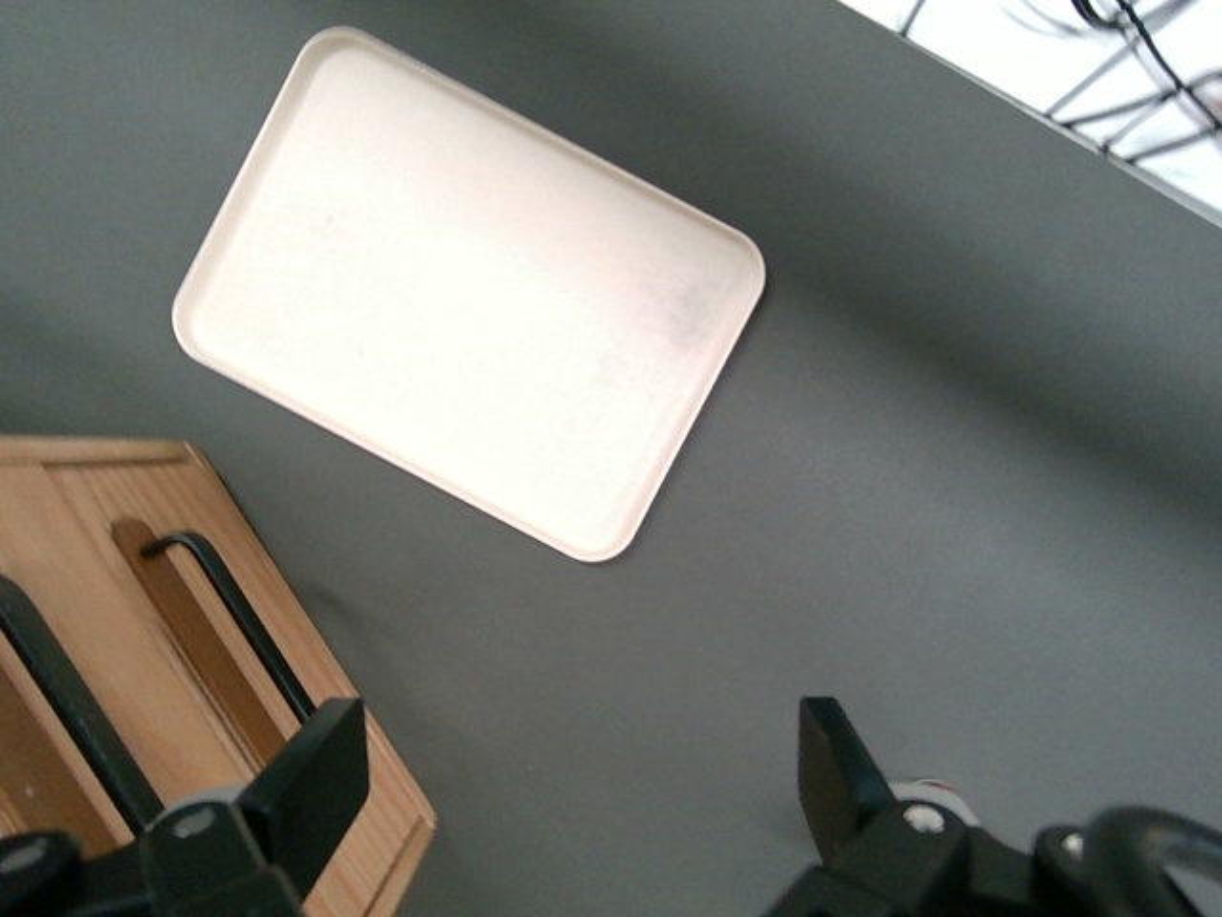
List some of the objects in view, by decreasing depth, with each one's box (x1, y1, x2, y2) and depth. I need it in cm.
1. white rectangular tray: [174, 29, 764, 562], 54.5 cm
2. wooden drawer box: [0, 437, 435, 917], 38.5 cm

